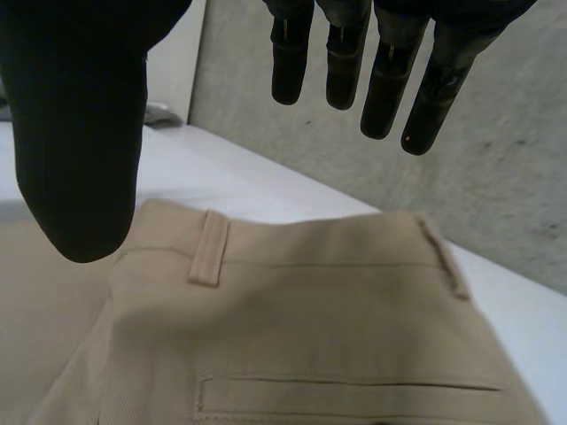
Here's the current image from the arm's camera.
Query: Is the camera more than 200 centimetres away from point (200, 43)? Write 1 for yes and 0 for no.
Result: 0
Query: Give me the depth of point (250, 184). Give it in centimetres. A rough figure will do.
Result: Around 53 centimetres.
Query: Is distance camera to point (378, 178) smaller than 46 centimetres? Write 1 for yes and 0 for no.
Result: 0
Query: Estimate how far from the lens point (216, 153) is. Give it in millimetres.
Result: Somewhere near 670 millimetres.
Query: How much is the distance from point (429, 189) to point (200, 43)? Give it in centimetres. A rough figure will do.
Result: 64 centimetres or so.
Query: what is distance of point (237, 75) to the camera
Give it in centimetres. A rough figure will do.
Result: Estimated at 78 centimetres.
